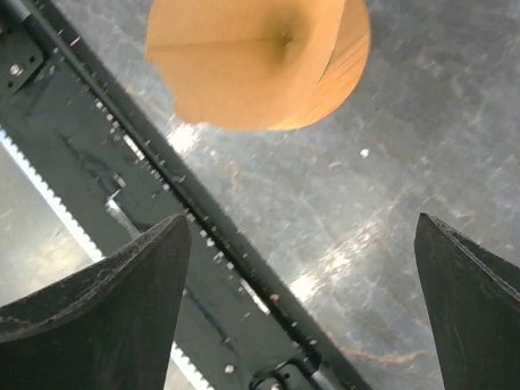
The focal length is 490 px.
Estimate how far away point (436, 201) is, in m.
0.458
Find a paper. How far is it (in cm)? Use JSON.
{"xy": [258, 33], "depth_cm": 31.5}
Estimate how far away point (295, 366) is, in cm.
50.9
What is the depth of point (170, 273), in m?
0.129
